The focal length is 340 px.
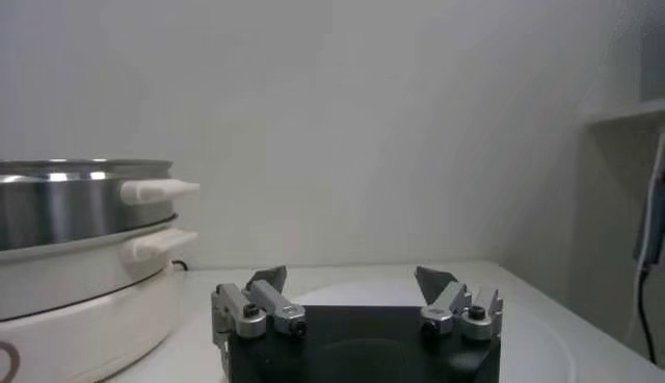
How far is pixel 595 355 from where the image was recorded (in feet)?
1.16

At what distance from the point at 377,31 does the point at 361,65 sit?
0.07 metres

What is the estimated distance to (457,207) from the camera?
0.70m

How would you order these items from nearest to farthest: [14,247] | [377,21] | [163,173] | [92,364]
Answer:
[14,247] → [92,364] → [163,173] → [377,21]

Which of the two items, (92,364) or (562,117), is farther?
(562,117)

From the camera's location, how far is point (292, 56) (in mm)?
681

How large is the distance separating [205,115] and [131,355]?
47.9 centimetres

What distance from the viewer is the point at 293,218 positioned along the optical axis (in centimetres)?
70.9

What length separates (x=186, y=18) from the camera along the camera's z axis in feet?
2.22

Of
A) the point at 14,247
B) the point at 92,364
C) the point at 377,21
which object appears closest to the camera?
the point at 14,247

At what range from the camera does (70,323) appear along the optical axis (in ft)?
1.00

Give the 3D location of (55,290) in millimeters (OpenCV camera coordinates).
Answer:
(-250, 87, 300)

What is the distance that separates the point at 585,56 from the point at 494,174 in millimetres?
292

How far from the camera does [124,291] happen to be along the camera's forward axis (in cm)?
34.5

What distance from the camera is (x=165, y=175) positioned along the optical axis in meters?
0.41

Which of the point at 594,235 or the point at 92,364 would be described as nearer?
the point at 92,364

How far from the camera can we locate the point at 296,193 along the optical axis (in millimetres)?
705

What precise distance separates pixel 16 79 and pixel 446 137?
892mm

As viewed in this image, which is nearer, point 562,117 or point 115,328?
point 115,328

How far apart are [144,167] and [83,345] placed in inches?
7.06

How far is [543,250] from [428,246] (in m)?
0.24

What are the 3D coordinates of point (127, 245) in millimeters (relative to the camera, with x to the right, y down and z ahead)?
(-212, 53, 342)

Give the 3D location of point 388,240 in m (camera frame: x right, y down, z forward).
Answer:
(0.108, 0.100, 0.710)
